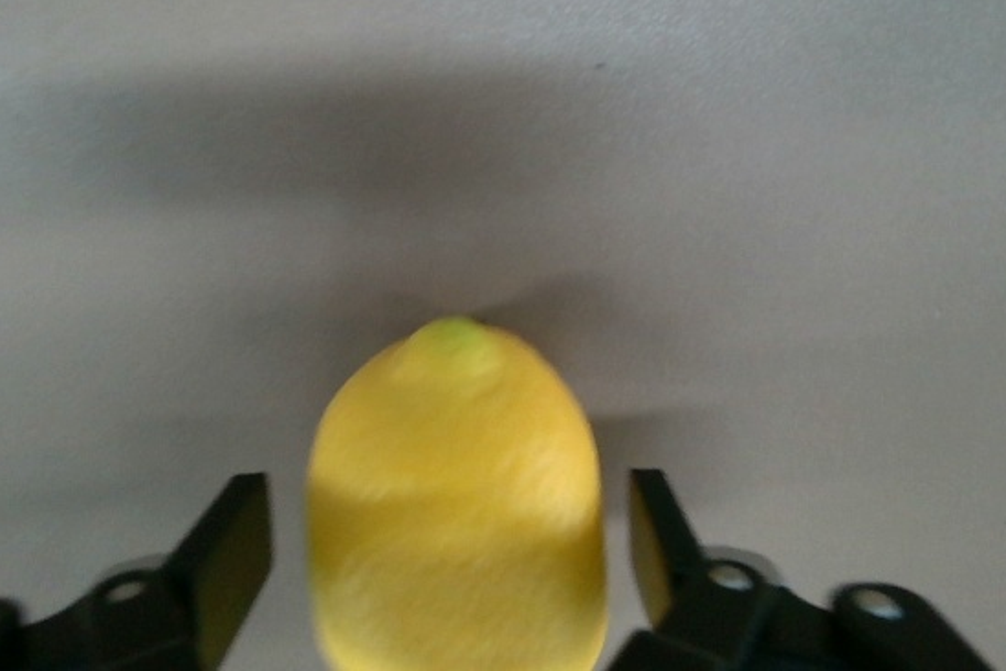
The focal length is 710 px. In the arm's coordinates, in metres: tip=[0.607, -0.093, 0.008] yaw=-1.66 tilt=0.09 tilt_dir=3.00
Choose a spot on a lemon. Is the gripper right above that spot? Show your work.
Lemon: pixel (457, 547)
Where the gripper would land: (449, 492)
Offset right in the picture ≈ 0.004 m
Offset up in the picture ≈ 0.015 m, ignoring height (the point only appears below the landing spot because of the viewpoint)
Picture right, in the arm's axes = (cos(yaw), sin(yaw)) = (cos(-1.66), sin(-1.66)) = (-0.089, -0.996)
Picture up, in the arm's axes = (-sin(yaw), cos(yaw)) = (0.996, -0.089)
Move = offset right × picture right + offset up × picture up = 0.004 × (-0.089, -0.996) + 0.015 × (0.996, -0.089) = (0.015, -0.005) m
Target = tip + move = (0.607, -0.093) + (0.015, -0.005) = (0.622, -0.098) m
Length of the move = √(0.015² + (-0.005)²) = 0.016 m
Lined up (within 0.02 m)? 0.016 < 0.02, so yes
